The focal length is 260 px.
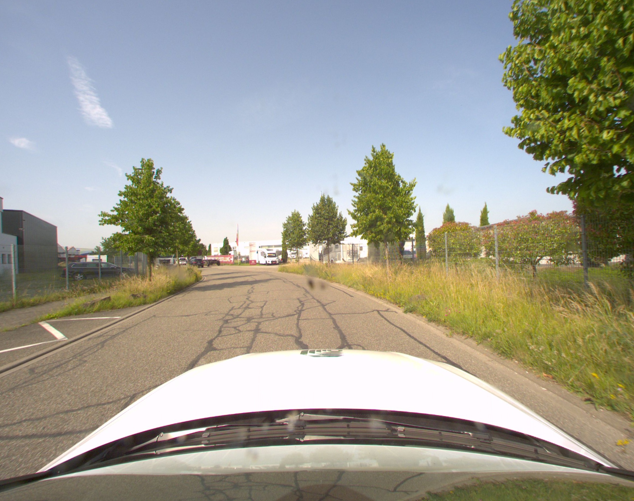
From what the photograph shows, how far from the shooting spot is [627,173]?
99.9 inches

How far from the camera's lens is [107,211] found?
35.2 ft

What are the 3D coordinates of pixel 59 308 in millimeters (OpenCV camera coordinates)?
(-8205, 1807, 8242)

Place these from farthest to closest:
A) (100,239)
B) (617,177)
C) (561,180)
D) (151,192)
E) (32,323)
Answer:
(100,239), (151,192), (32,323), (561,180), (617,177)

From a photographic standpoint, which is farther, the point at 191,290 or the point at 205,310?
the point at 191,290

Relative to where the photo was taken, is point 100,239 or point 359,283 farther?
point 100,239

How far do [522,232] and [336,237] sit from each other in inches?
424

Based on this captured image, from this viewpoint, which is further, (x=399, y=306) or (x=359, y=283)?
(x=359, y=283)

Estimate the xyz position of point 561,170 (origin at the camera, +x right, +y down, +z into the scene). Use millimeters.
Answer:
(2689, -869, 2821)

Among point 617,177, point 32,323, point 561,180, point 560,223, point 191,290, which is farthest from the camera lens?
point 191,290

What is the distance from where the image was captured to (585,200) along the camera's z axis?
3.23 meters

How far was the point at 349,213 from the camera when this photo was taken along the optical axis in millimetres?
10627

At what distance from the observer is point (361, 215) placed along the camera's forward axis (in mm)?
10360

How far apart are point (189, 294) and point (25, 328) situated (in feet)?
17.0

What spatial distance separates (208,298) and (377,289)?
6.08 meters

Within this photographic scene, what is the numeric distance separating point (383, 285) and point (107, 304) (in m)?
8.90

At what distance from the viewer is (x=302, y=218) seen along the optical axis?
25.3 m

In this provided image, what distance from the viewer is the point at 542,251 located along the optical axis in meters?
7.60

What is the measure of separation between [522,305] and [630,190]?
9.48 ft

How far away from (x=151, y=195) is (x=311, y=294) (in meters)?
7.95

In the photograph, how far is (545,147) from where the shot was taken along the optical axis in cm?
275

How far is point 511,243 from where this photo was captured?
26.3 feet

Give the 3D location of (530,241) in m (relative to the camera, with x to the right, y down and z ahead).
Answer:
(6.55, -0.29, 7.88)
